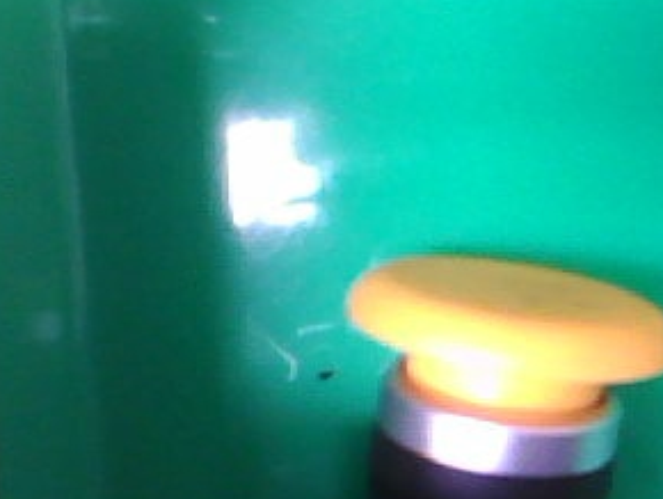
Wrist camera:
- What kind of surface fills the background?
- A glossy green surface
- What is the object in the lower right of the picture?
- It is a mushroom-shaped push button with a yellow-orange cap.
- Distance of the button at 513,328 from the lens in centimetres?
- 11.8 cm
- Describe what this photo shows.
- A yellow-orange mushroom-shaped button with a silver collar and a black base is in the lower right, in front of a shiny green surface. A bright white reflection shows on the green surface, along with a few light scratches and a small dark mark. The left side of the surface is a darker green.
